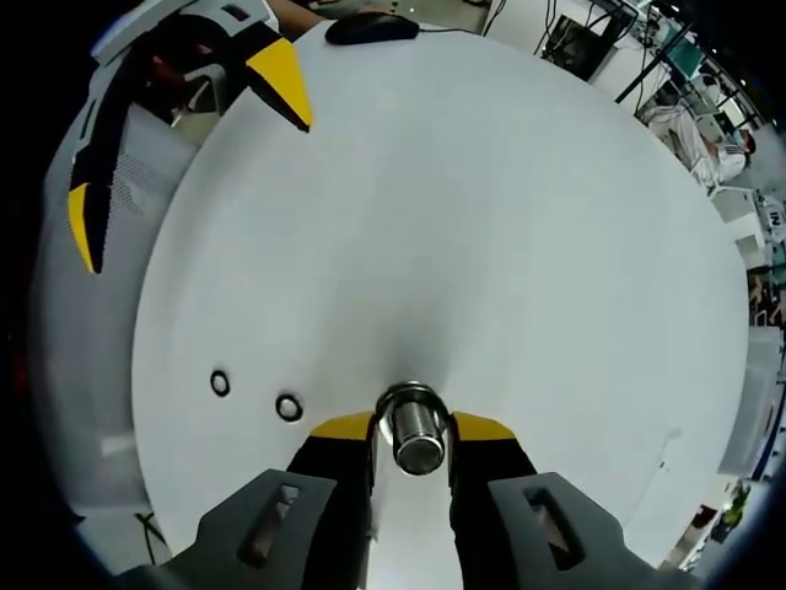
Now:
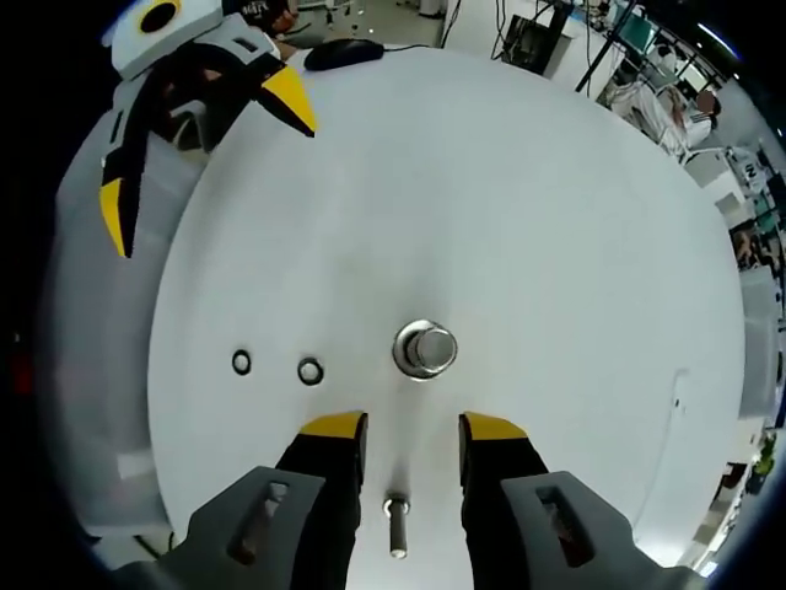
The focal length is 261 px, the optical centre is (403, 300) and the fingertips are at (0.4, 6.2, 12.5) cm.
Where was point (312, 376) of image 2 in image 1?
[290, 412]
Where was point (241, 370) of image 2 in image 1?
[219, 391]
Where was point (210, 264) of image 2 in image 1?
[192, 271]
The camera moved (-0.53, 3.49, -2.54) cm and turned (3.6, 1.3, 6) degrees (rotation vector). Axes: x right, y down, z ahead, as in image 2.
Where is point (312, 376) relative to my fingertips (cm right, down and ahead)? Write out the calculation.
Same point in image 1: (290, 412)
Lens distortion: too large to triangulate
Depth by eye ≈ 16.1 cm
Right of the camera ≈ -6.0 cm
Down from the camera ≈ 5.0 cm
Offset = (right, down, depth) - fingertips = (-6.0, 5.0, 16.1) - (0.4, 6.2, 12.5) = (-6.4, -1.2, 3.6) cm
Between the fingers? no
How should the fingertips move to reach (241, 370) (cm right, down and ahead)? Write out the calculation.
Same point in image 1: (219, 391)
Lens distortion: too large to triangulate
Depth by eye ≈ 15.9 cm
Right of the camera ≈ -11.8 cm
Down from the camera ≈ 5.1 cm
Offset = (right, down, depth) - fingertips = (-11.8, 5.1, 15.9) - (0.4, 6.2, 12.5) = (-12.2, -1.1, 3.4) cm
Between the fingers? no
